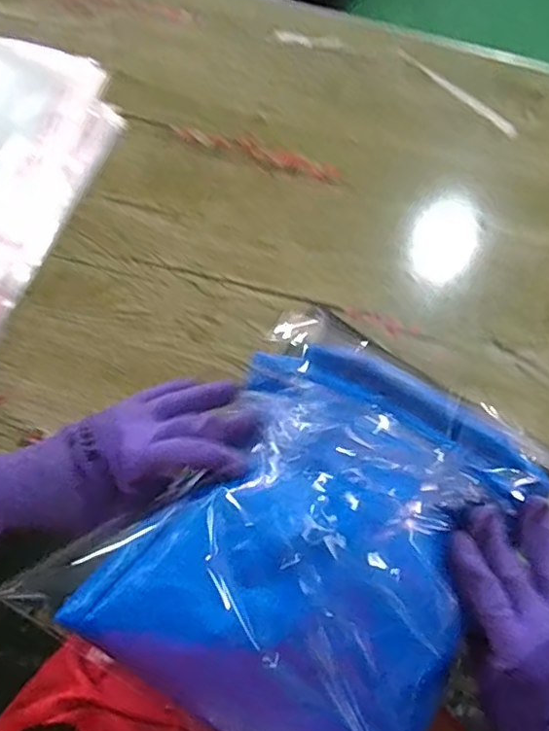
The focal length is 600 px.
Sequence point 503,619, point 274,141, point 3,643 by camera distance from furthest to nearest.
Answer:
point 3,643 → point 274,141 → point 503,619

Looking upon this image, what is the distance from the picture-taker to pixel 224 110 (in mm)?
690

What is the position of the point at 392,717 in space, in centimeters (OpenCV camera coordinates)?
(7.3, 21.8, 34.4)

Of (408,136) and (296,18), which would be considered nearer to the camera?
(408,136)

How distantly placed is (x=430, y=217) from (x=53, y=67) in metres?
0.414

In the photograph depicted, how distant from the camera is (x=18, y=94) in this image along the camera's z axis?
2.176 feet

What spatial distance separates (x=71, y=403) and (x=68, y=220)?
190 mm

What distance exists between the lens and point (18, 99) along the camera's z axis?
0.664m

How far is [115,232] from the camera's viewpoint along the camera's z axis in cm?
57.6

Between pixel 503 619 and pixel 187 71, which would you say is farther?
pixel 187 71

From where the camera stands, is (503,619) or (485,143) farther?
(485,143)

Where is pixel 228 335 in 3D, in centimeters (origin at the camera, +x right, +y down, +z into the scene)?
(-3.9, -2.4, 52.9)

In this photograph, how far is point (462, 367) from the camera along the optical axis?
51.4 cm

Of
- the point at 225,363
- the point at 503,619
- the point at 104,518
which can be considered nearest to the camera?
the point at 503,619

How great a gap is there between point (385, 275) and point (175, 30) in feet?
1.294

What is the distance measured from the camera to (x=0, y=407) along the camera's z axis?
1.622ft

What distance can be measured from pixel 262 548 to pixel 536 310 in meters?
0.344

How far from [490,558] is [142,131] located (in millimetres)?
516

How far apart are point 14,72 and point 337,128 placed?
1.086ft

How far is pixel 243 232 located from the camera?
0.586 meters

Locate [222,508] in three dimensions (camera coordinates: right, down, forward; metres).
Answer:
(-0.033, 0.093, 0.380)

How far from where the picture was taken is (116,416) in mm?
426

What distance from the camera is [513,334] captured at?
530mm
